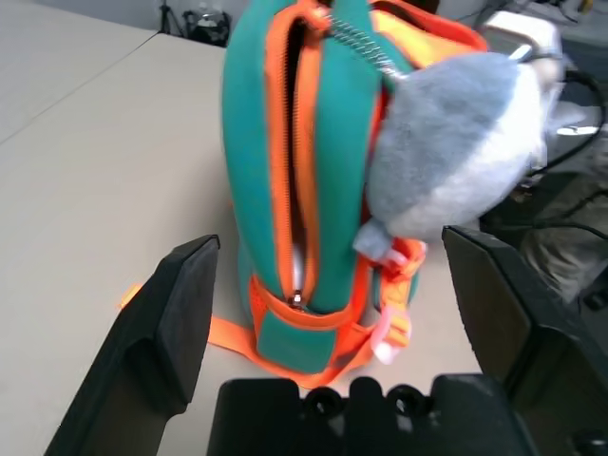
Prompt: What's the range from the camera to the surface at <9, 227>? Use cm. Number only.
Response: 36.6

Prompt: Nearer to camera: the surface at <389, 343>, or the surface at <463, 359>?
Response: surface at <389, 343>

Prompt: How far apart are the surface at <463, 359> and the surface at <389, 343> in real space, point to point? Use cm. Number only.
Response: 12.1

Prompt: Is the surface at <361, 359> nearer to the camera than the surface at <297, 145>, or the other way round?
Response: surface at <297, 145>

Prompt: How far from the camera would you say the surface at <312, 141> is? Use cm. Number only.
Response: 17.9

